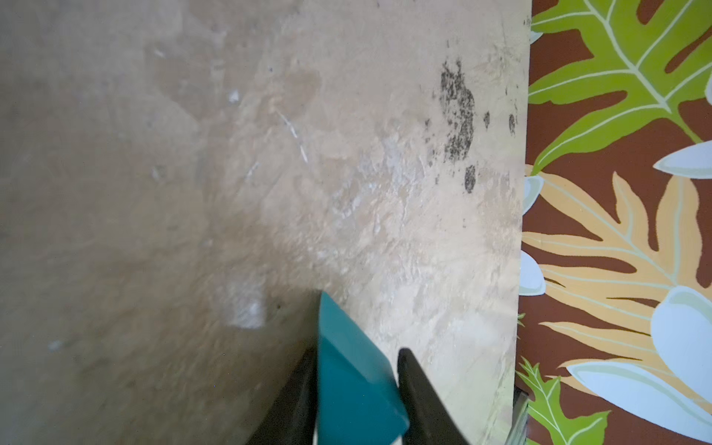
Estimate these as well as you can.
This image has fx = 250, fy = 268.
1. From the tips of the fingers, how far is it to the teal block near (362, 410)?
2.1 cm.
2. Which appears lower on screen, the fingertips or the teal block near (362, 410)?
The teal block near (362, 410).
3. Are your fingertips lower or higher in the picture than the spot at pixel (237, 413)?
Higher.
